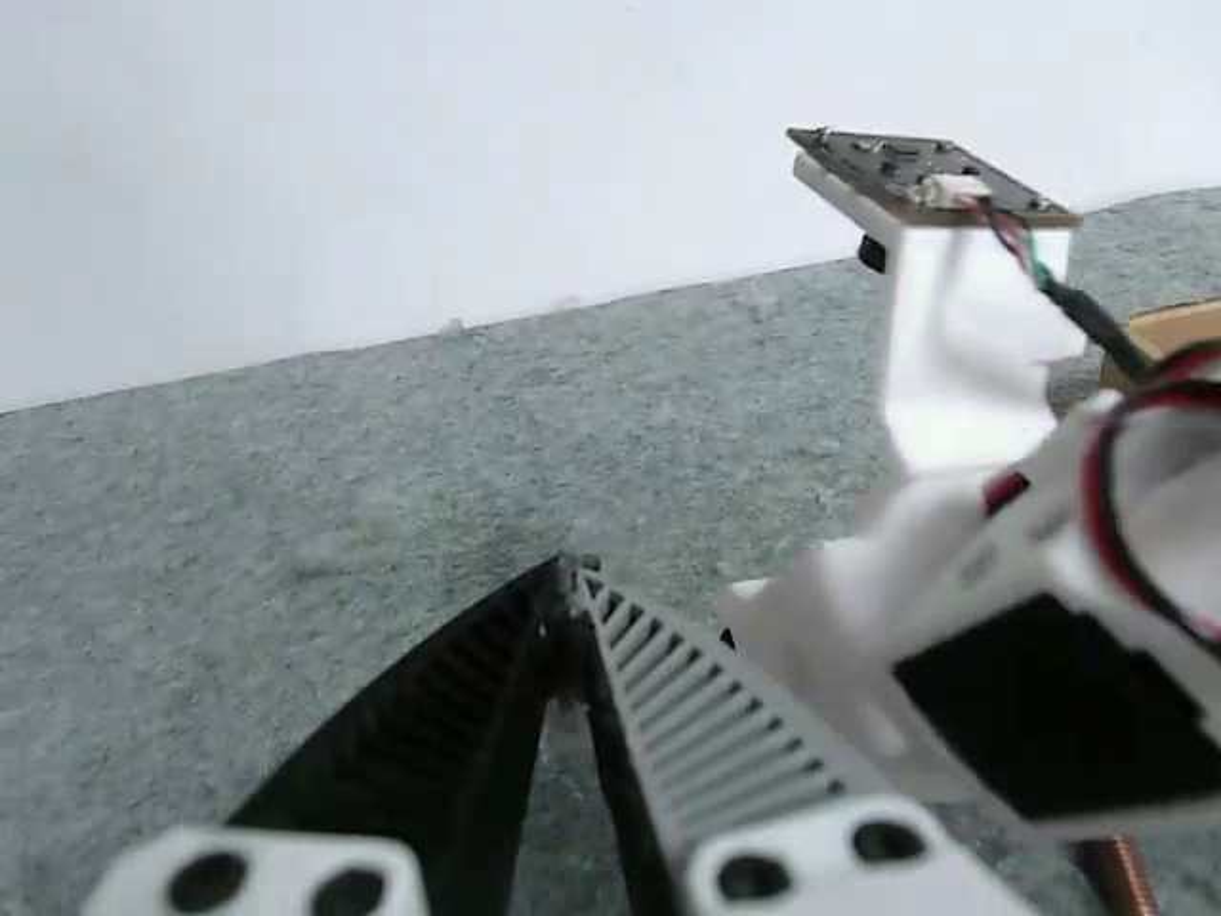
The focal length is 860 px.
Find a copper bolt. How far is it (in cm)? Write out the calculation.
Position in the image: (1109, 859)
Opposite edges: (1095, 887), (1144, 869)
Span in the image = √((1144 - 1095)² + (887 - 869)²) = 52 px
Actual span ≈ 1.1 cm
Depth = focal length · actual span / span in the image = 860 · 1.1 / 52 = 18.2 cm
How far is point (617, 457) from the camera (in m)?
0.359
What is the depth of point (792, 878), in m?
0.072
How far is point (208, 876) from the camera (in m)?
0.071
